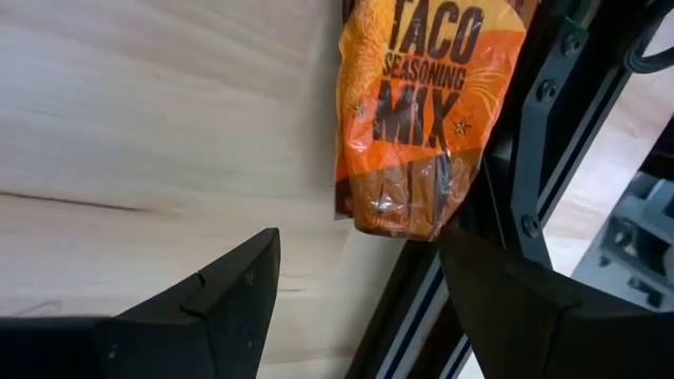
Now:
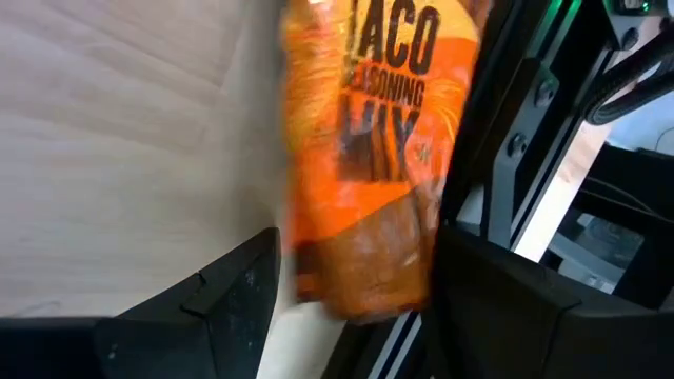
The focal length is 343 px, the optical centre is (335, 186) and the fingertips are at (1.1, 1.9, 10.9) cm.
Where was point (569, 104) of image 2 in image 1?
[611, 57]
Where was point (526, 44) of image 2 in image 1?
[552, 6]
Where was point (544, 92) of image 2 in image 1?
[570, 42]
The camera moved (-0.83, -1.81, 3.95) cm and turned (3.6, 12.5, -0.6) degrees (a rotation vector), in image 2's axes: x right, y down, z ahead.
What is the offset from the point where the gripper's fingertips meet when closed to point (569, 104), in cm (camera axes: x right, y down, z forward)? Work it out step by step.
In image 1: (611, 57)
Lens distortion: small
With the camera's turn undone = (611, 57) rotated by (-3.6, -12.5, 0.6) degrees = (502, 98)
Disparity in x = 502 − 569 = -67 px
Pixels from centre = 502 − 335 = 167 px
Depth = (focal length × move right − pixels from centre × move ahead) / disparity = (343 × (-0.83) − 167 × 3.95) / (-67) = (-284.69 − 659.65) / (-67) = -944.34 / (-67) = 14.1 cm
Right of the camera ≈ 9.8 cm
Down from the camera ≈ -3.4 cm
Offset = (right, down, depth) − fingertips = (9.8, -3.4, 14.1) − (1.1, 1.9, 10.9) = (8.7, -5.3, 3.2) cm
If I closed now, would that point be between the fingertips? no
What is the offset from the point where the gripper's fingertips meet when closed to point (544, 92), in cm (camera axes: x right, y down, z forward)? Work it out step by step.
In image 1: (570, 42)
Lens distortion: small
With the camera's turn undone = (570, 42) rotated by (-3.6, -12.5, 0.6) degrees = (470, 83)
Disparity in x = 470 − 544 = -74 px
Pixels from centre = 470 − 335 = 135 px
Depth = (focal length × move right − pixels from centre × move ahead) / disparity = (343 × (-0.83) − 135 × 3.95) / (-74) = (-284.69 − 533.25) / (-74) = -817.94 / (-74) = 11.1 cm
Right of the camera = (x − centre x) × depth / focal length = (544 − 335) × 11.1 / 343 = 6.8 cm
Down from the camera = (y − centre y) × depth / focal length = (92 − 186) × 11.1 / 343 = -3.0 cm
Offset = (right, down, depth) − fingertips = (6.8, -3.0, 11.1) − (1.1, 1.9, 10.9) = (5.7, -4.9, 0.2) cm
If I closed now, would that point be between the fingertips? no
